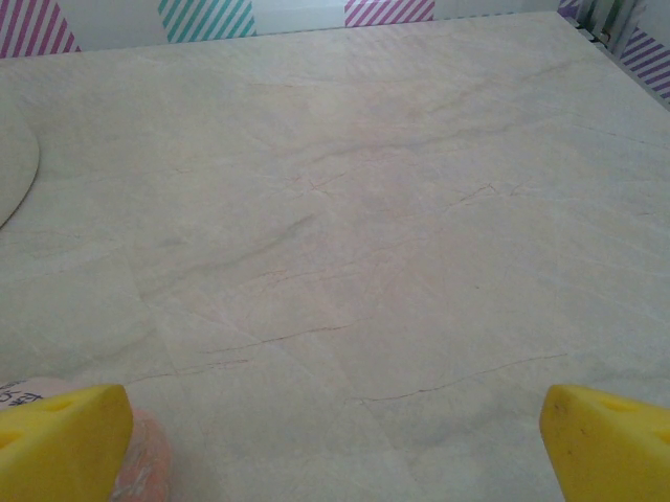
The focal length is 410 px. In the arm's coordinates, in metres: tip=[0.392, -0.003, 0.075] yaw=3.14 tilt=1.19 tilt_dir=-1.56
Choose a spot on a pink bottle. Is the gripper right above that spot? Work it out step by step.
Pink bottle: pixel (152, 471)
Where the gripper would land: (345, 479)
Gap right in the picture ≈ -0.055 m
Gap up in the picture ≈ -0.004 m
Picture right, in the arm's axes = (cos(yaw), sin(yaw)) = (cos(3.14), sin(3.14)) = (-1.000, 0.002)
Picture up, in the arm's axes = (-sin(yaw), cos(yaw)) = (-0.002, -1.000)
Move = gap right * picture right + gap up * picture up = -0.055 * (-1.000, 0.002) + (-0.004) * (-0.002, -1.000) = (0.055, 0.004) m
Target = tip + move = (0.392, -0.003) + (0.055, 0.004) = (0.447, 0.001) m
Distance to move = sqrt(0.055^2 + 0.004^2) = 0.055 m
Lined up (within 0.02 m)? 0.055 >= 0.02, so no
